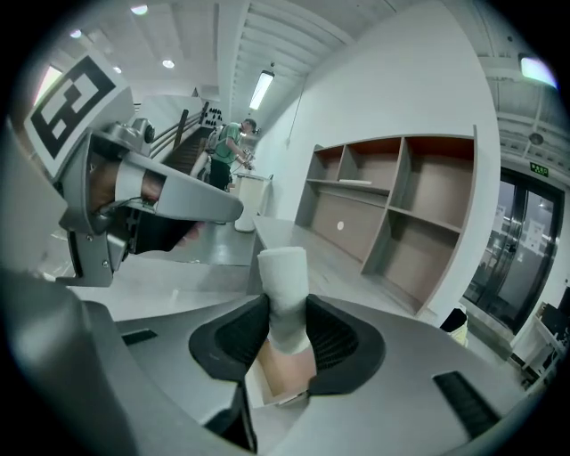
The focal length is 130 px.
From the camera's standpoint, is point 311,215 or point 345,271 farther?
point 311,215

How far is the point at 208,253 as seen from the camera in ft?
3.40

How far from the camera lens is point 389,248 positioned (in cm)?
48.3

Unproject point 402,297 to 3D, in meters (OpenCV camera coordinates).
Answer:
(0.399, 0.240, 0.349)

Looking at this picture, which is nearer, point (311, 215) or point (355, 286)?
point (355, 286)

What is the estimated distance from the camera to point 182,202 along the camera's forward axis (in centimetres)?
7.8

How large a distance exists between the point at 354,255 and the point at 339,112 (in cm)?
102.6

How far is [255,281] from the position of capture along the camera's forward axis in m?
1.03

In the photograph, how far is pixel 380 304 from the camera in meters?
0.31

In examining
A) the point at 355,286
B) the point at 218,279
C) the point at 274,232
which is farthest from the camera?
the point at 218,279

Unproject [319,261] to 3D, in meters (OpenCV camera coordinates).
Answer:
(0.124, 0.125, 0.496)

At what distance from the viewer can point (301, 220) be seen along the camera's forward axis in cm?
100.4

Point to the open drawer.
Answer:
(282, 371)

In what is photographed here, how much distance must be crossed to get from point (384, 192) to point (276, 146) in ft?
6.82

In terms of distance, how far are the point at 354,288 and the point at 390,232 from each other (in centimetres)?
27.8

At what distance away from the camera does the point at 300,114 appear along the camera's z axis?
1.38 metres

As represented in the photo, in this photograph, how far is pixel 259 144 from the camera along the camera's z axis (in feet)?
11.47

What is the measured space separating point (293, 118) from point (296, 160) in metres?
0.81
